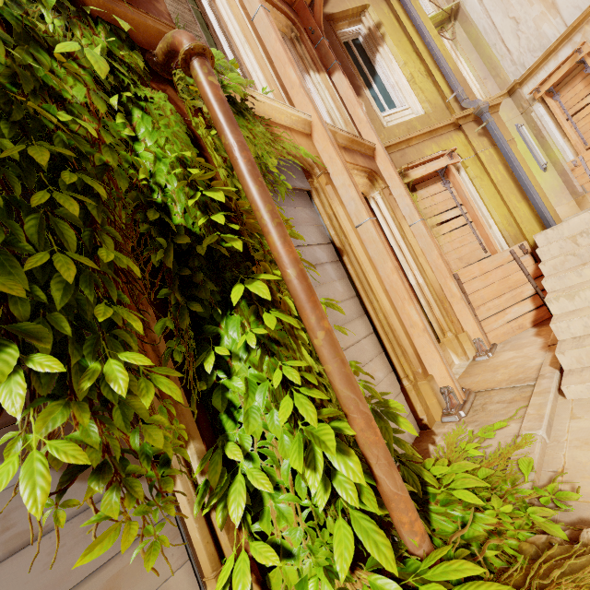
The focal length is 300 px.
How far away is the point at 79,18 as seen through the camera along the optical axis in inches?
84.1

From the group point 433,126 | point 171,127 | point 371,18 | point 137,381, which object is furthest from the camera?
point 371,18

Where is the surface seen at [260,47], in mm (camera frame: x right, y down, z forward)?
(-550, -3936, 4691)

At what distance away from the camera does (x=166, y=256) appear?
186 centimetres

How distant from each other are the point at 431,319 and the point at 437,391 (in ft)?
6.78

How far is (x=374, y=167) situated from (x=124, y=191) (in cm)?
528

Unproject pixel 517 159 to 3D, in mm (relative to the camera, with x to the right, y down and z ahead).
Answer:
(4584, -2781, 6074)

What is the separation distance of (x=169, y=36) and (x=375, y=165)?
15.3 ft

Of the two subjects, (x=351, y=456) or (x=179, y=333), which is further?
(x=179, y=333)

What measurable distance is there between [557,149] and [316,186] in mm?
9602

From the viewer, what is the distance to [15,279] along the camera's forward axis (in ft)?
4.24

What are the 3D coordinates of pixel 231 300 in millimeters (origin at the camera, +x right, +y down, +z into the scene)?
(-421, 40, 1967)

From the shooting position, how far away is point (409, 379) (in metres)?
3.94

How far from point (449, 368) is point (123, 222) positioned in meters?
4.07

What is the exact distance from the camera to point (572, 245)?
4.95 metres

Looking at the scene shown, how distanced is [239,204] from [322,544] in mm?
2328

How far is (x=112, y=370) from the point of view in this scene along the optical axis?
4.43ft

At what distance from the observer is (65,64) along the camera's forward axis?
1.87m

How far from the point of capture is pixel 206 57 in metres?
2.18

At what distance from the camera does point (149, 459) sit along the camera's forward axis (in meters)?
1.38

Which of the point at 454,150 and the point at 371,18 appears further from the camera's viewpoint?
the point at 371,18

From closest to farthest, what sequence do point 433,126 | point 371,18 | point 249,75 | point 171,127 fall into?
1. point 171,127
2. point 249,75
3. point 433,126
4. point 371,18

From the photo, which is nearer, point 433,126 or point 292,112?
point 292,112
